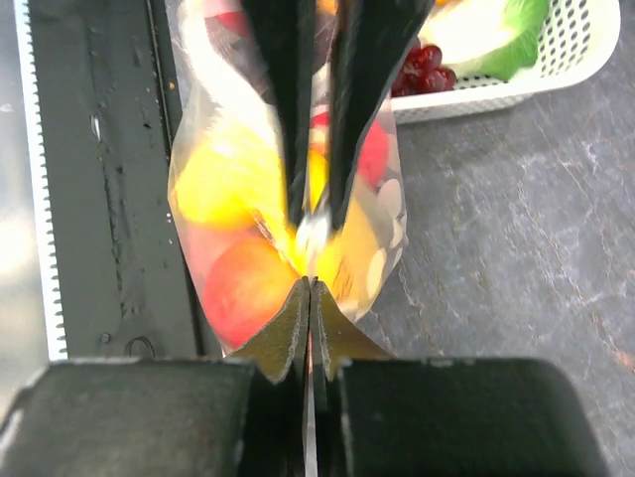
What's the camera's distance to the point at (471, 42)? I need it in cm. Round it. Number only.
32
What's the camera's distance to the point at (568, 100)? I need it in cm. Round it. Number only.
40
What's the camera's distance to the point at (246, 313)? I need it in cm. Round it. Number only.
20
What's the camera's distance to the point at (355, 49)? I need it in cm. Round it. Number only.
8
What's the camera's distance to the point at (573, 253)? I need it in cm. Round it. Number only.
38
